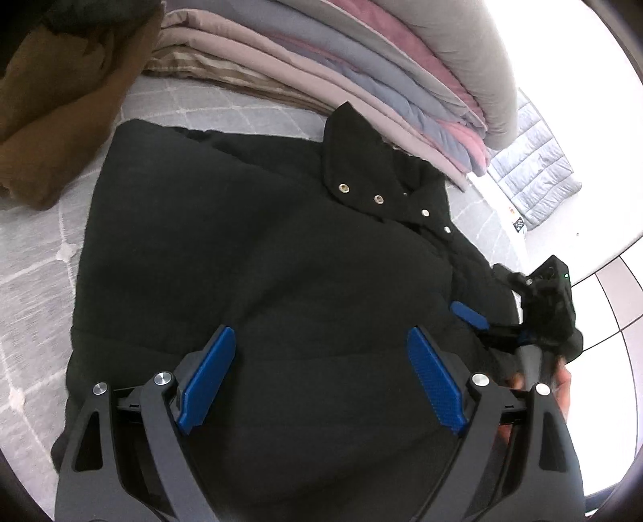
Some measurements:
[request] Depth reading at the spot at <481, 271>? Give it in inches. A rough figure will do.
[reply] 14
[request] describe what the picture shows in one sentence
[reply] Two black grippers with blue pads reach over a black garment with a snap-button collar laid on a grey patterned cover, with folded fabrics stacked behind it.
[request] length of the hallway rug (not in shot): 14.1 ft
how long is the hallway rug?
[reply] The hallway rug is 14.1 ft long.
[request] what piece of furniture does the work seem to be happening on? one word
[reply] Bed
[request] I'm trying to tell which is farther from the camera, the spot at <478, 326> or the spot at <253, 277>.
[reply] spot at <478, 326>
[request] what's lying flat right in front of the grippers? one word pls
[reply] Garment
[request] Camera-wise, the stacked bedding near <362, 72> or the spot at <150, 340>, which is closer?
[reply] spot at <150, 340>
